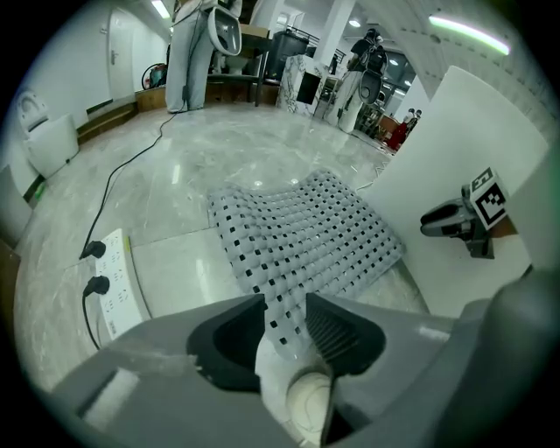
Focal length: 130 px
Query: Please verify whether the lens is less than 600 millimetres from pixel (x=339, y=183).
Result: Yes
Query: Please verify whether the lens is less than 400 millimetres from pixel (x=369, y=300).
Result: Yes
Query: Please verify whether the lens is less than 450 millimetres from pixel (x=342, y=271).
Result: Yes
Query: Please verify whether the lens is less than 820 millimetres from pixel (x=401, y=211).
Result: Yes
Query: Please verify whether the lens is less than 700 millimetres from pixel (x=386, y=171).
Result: Yes
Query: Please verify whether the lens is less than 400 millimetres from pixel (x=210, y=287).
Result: Yes
